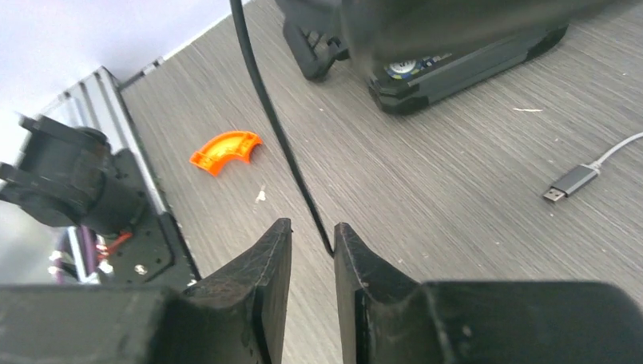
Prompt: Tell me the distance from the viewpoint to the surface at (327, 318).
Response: 0.312 m

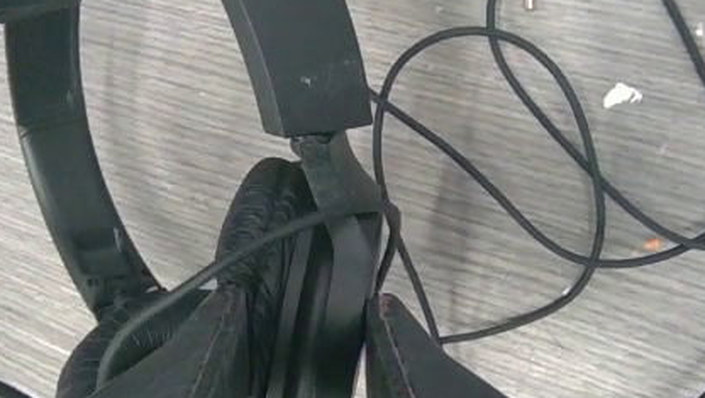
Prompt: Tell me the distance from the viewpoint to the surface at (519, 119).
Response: 0.237 m

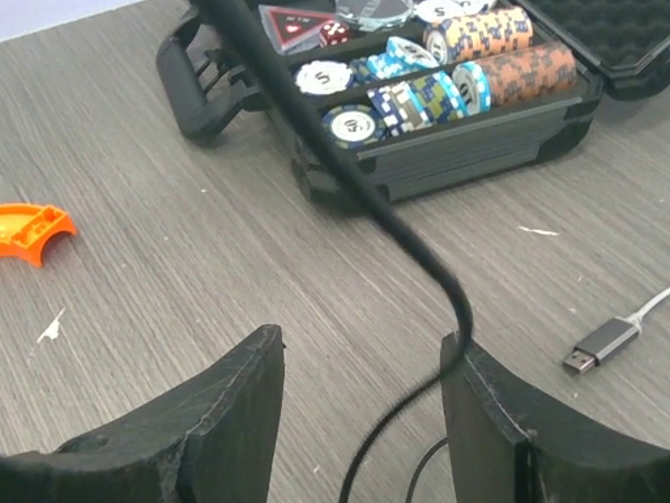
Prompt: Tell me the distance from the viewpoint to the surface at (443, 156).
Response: 0.349 m

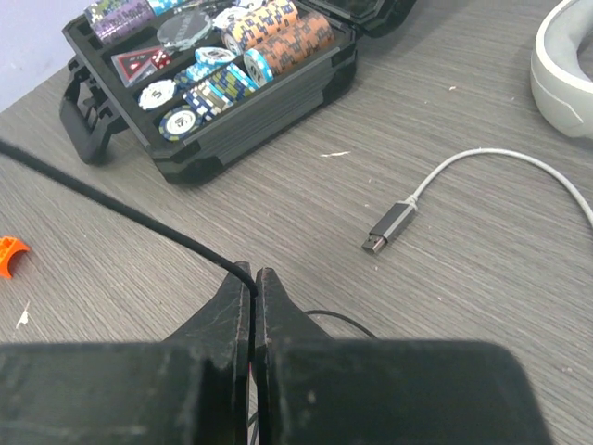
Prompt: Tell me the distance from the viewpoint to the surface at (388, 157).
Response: 0.337 m

